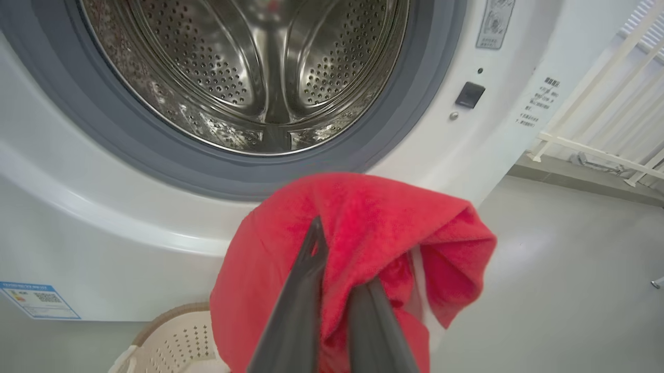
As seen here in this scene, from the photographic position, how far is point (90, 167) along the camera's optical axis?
221mm

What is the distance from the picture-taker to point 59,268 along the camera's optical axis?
0.273m

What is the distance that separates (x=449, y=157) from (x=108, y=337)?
0.530m

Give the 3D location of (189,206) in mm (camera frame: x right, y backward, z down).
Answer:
(-152, -271, 27)

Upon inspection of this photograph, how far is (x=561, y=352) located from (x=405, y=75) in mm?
773

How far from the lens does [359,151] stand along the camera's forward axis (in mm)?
260

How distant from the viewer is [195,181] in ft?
0.826

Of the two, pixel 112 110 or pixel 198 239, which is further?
pixel 198 239

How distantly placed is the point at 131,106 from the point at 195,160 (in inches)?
2.91

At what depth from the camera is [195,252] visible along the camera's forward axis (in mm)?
290

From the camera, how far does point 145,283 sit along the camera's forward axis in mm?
315

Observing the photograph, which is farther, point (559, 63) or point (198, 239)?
point (198, 239)

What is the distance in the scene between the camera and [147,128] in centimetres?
24.0

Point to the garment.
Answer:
(388, 223)

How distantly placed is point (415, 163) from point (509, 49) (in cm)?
12.9

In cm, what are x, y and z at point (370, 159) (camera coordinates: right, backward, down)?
(4.0, -26.2, -2.2)

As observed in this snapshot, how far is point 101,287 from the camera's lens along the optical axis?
0.307 meters
